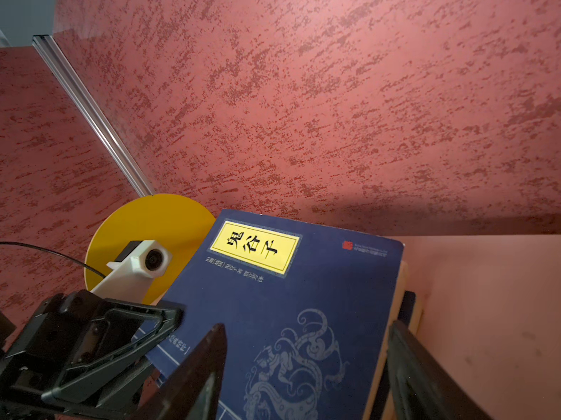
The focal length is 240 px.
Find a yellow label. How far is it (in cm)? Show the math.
Location: (261, 247)
Endpoints: (248, 262), (260, 228)
Apparent size = √((260 − 248)² + (262 − 228)²) = 36 px
Real size ≈ 2.8 cm
Depth = focal length × real size ÷ apparent size = 240 × 2.8 ÷ 36 = 18.7 cm
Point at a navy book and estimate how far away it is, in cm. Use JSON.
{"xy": [294, 282], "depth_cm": 16.1}
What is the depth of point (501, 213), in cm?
27.3
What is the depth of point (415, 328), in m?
0.147
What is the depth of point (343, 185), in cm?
35.7
